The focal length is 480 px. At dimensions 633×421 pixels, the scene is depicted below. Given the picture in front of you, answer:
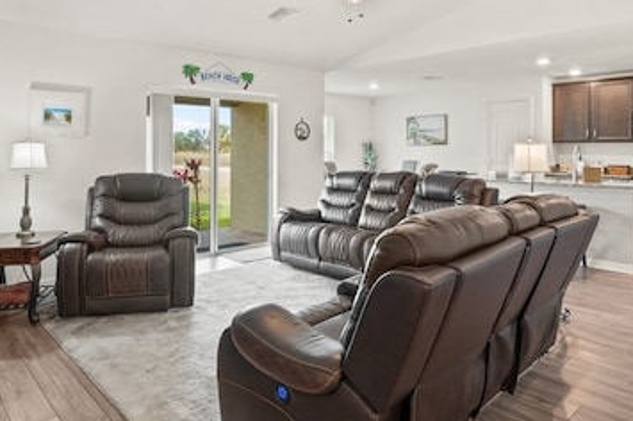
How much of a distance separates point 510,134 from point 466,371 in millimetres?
6286

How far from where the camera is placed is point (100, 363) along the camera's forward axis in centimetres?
286

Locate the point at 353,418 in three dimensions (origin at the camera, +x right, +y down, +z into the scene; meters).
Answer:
(0.12, 0.67, 1.64)

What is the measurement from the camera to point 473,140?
339 inches

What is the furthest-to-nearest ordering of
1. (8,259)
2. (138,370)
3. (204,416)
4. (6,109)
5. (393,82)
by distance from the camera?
1. (393,82)
2. (6,109)
3. (8,259)
4. (138,370)
5. (204,416)

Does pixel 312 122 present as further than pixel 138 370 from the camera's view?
Yes

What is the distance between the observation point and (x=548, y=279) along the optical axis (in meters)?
2.42

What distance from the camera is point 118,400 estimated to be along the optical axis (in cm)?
246

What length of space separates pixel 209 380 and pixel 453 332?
152cm

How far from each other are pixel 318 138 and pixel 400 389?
17.8ft

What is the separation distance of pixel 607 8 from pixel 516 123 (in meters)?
3.33

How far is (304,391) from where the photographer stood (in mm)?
1700

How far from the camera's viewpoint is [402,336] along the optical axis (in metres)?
1.48

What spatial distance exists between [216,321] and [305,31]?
3.41 meters

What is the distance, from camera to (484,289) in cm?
174

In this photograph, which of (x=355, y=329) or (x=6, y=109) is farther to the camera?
(x=6, y=109)

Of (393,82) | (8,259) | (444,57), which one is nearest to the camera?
(8,259)

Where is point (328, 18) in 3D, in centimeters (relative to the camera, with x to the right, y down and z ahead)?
(13, -213, 510)

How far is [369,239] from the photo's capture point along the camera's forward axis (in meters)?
4.44

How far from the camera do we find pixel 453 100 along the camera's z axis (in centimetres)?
880

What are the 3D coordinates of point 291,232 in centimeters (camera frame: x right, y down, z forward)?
(-28, 21, 513)

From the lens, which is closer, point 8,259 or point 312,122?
point 8,259

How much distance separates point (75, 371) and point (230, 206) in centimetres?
364
